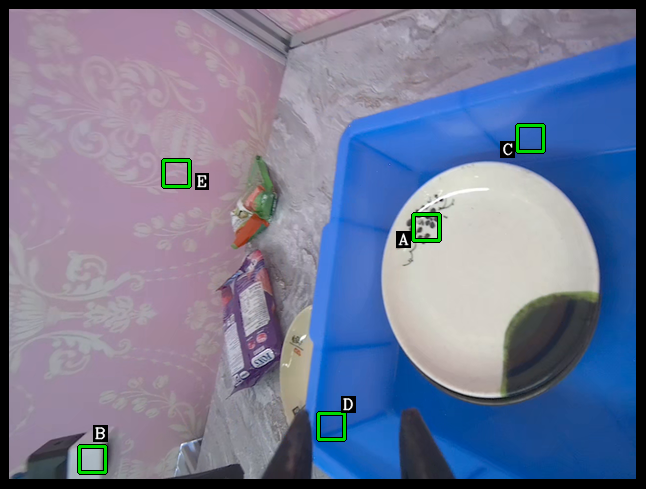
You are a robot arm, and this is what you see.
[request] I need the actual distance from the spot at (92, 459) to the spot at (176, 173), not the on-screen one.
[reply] 40.4 centimeters.
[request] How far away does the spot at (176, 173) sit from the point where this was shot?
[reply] 56.4 centimeters.
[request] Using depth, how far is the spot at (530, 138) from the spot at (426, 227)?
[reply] 9.7 centimeters.
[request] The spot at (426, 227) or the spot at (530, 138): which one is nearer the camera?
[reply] The spot at (530, 138).
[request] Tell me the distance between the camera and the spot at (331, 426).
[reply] 26.5 centimeters.
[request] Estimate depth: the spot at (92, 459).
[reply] 25.5 centimeters.
